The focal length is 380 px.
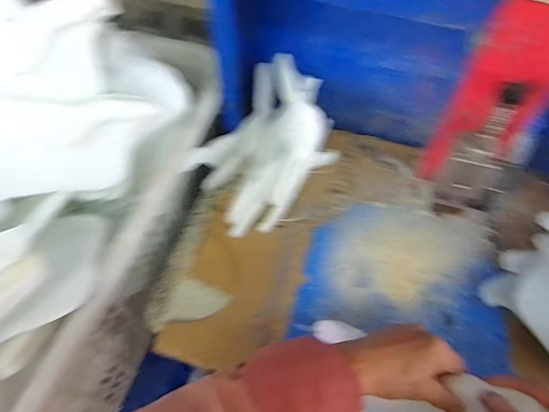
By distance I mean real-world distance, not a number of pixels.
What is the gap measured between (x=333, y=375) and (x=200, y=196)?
44.2cm

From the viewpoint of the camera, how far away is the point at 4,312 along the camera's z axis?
405 mm

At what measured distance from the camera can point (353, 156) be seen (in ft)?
2.354

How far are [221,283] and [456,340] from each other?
0.347 m

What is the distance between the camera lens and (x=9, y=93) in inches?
16.99

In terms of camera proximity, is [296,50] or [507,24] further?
[296,50]

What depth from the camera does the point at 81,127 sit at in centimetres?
48.2

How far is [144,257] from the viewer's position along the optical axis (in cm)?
60.7

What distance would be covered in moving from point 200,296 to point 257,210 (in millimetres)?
161

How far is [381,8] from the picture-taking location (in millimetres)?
456

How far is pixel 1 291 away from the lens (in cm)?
40.4

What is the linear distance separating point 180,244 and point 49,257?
227 millimetres

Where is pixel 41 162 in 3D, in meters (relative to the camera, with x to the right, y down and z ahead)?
(-0.287, -0.054, 0.470)

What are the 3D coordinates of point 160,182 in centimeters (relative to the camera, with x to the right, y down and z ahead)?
(-18.0, -3.7, 60.4)

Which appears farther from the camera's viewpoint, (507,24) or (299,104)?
(299,104)

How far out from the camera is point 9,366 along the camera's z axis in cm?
41.1

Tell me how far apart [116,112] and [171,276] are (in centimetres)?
25.9

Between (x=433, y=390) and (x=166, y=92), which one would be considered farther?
(x=166, y=92)

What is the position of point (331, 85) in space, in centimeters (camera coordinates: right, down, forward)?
(10.3, -21.7, 69.2)

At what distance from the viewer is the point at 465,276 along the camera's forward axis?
583 mm

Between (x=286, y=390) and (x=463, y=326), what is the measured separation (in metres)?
0.347

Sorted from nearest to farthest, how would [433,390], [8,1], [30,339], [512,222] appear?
[433,390] < [30,339] < [8,1] < [512,222]

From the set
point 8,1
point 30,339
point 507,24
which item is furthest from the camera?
point 8,1
